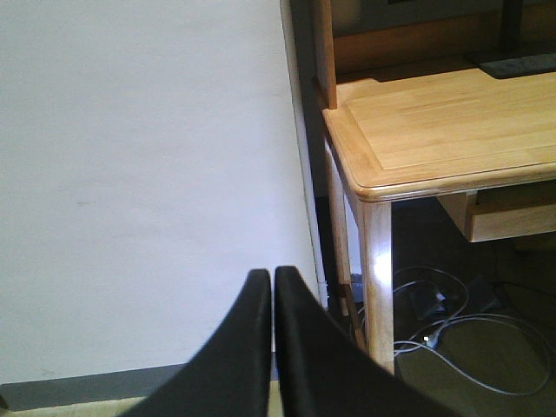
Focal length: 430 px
measured depth of the spot at pixel (521, 264)	56.0 inches
which nearer the spot at pixel (215, 339) vs the spot at pixel (113, 175)	the spot at pixel (215, 339)
the spot at pixel (270, 104) distance to camera	31.0 inches
nearer of the spot at pixel (41, 359) and the spot at pixel (32, 22)	the spot at pixel (32, 22)
estimated depth of the spot at pixel (538, 377)	43.0 inches
straight-line distance the spot at pixel (32, 22) to the spot at pixel (41, 359)	33.3 inches
